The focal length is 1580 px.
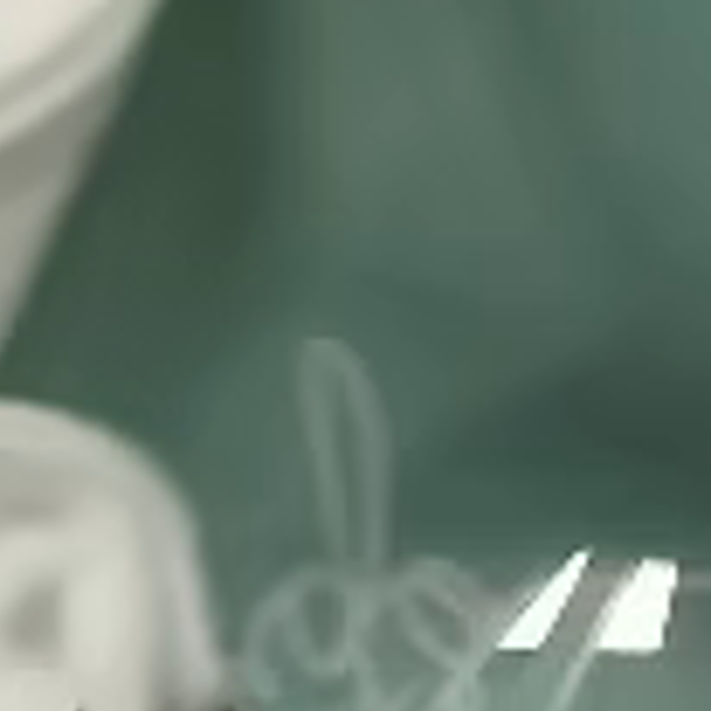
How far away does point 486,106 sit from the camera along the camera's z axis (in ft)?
0.46

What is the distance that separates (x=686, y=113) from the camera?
0.429 ft

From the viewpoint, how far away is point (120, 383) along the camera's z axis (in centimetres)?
18.6

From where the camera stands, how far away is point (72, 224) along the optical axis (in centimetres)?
17.8

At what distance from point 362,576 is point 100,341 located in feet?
0.14

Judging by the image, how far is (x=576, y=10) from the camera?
131mm

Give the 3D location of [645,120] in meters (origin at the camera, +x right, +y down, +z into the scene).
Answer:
(0.023, -0.019, 0.133)

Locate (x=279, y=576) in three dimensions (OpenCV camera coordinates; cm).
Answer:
(-0.9, 2.6, 18.8)

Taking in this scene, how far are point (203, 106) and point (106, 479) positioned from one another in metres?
0.06

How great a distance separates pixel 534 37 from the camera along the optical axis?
5.29 inches

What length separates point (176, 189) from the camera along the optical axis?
16.7cm

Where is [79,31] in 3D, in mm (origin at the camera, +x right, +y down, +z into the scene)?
(-28, -33, 160)

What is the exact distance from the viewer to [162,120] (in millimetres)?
162

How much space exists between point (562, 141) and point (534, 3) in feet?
0.04

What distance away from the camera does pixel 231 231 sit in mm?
165
